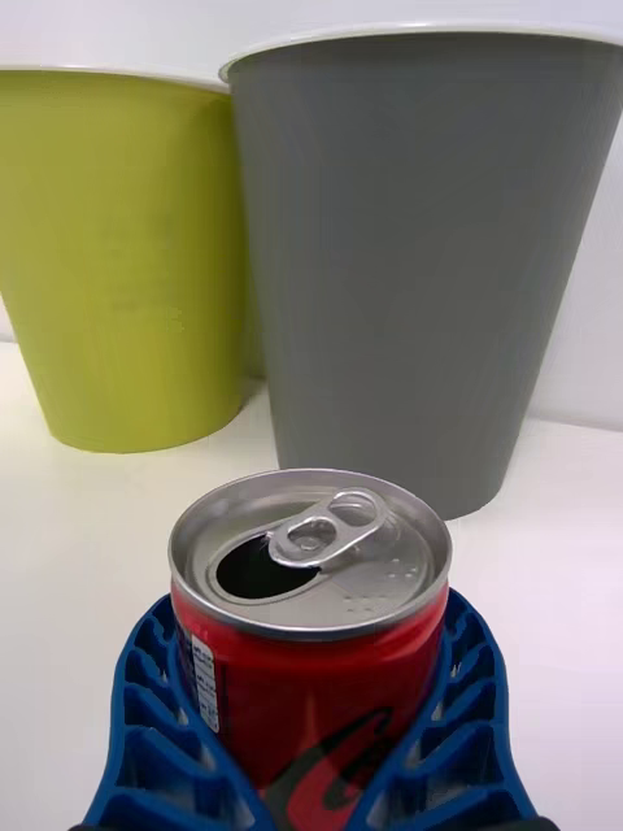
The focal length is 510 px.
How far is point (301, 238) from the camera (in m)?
0.230
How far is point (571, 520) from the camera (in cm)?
29.8
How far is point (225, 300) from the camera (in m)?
0.359
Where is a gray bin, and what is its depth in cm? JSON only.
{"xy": [414, 249], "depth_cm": 21.6}
